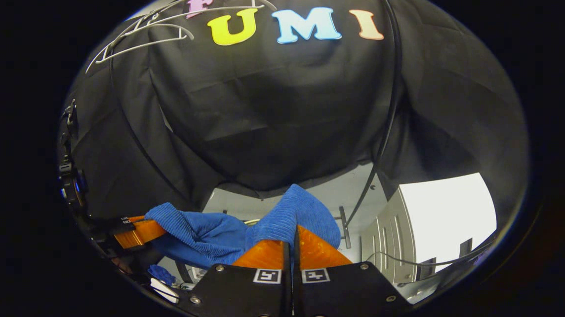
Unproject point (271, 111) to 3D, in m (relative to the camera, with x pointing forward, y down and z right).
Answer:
(0.907, -0.321, -0.066)

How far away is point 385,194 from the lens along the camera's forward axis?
99.5 cm

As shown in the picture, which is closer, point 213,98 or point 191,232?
point 191,232

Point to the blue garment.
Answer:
[290, 213]

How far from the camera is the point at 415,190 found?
35.2 cm

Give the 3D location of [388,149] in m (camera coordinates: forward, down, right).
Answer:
(0.977, -0.075, 0.783)

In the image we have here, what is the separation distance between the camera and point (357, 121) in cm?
98.7

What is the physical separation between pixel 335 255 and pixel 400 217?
0.422 m

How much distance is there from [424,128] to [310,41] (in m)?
0.852

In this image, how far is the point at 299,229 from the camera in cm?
12.5

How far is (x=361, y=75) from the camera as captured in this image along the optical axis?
0.753 m

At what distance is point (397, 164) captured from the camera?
908 millimetres

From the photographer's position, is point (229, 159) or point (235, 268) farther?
point (229, 159)

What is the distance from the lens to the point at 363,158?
1256mm

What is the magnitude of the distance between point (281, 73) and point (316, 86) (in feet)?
0.716

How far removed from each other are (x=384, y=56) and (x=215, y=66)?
1.057 meters

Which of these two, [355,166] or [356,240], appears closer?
[356,240]

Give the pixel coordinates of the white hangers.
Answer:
[172, 25]

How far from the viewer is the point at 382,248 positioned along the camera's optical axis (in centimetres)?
40.2

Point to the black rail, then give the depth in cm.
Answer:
[396,74], 25.0 cm
